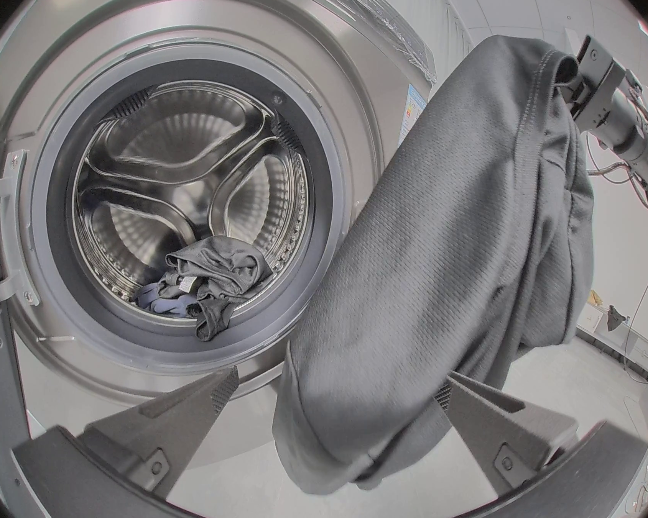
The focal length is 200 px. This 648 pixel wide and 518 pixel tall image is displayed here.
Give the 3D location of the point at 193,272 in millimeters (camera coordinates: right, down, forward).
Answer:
(-200, 19, 272)

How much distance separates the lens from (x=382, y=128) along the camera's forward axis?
23.5 centimetres

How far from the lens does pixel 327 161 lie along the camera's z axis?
0.208 metres

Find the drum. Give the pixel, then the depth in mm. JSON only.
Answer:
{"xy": [189, 197], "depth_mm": 361}

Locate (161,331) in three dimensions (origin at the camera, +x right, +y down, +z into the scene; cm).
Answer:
(-20.8, 9.0, 20.0)

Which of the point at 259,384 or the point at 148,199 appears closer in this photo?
the point at 259,384

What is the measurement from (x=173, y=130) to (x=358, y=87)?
35.4 cm

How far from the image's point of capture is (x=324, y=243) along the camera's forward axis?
25.4 cm

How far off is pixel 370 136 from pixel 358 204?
0.091 meters

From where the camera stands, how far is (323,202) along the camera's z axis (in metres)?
0.247

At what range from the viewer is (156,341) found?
177mm

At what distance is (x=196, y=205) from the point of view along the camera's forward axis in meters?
0.372

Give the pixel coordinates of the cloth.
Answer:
(436,283)

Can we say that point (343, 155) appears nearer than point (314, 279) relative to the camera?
Yes

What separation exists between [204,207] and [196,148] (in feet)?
0.405

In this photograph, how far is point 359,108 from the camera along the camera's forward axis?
0.208 m

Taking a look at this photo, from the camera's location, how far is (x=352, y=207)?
0.863 feet

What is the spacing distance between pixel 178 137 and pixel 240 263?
291 millimetres
